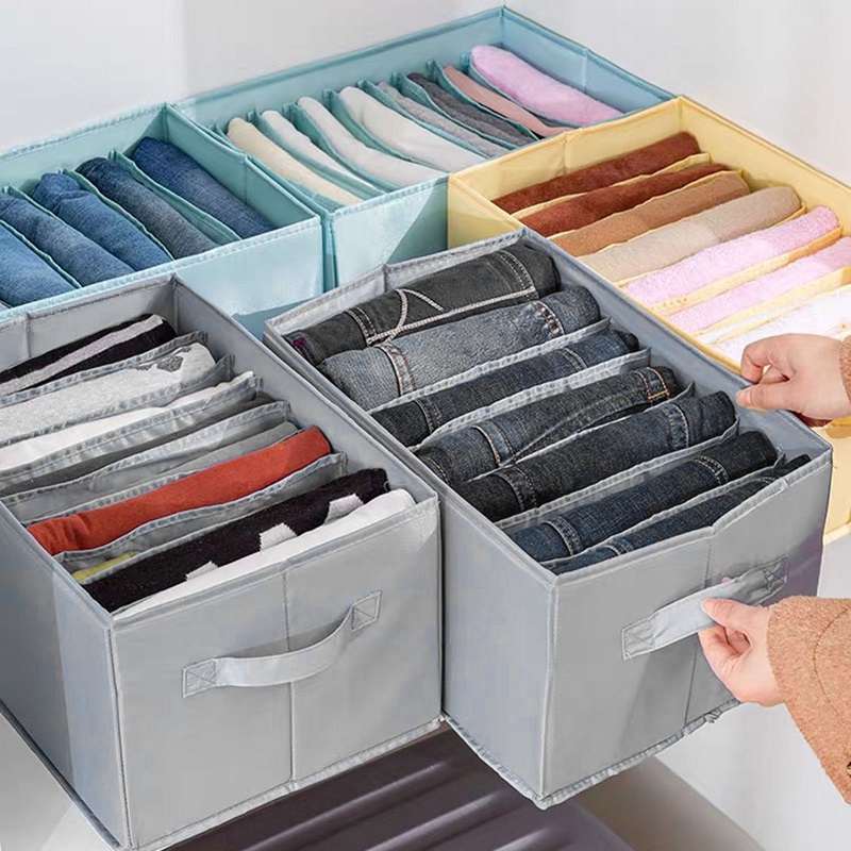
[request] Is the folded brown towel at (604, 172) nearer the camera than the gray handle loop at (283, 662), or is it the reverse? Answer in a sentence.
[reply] The nearer to the camera, of the folded brown towel at (604, 172) and the gray handle loop at (283, 662), is the gray handle loop.
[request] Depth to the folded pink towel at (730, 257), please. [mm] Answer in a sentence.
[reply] The distance between the lens and the folded pink towel at (730, 257) is 2131 mm.
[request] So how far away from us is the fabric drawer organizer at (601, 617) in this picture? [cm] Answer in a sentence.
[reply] The fabric drawer organizer at (601, 617) sits 174.2 cm from the camera.
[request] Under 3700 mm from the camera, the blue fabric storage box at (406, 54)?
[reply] yes
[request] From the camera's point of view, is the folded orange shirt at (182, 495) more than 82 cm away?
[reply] yes
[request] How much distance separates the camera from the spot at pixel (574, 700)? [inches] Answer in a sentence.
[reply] The camera sees the spot at pixel (574, 700) at a depth of 69.5 in.
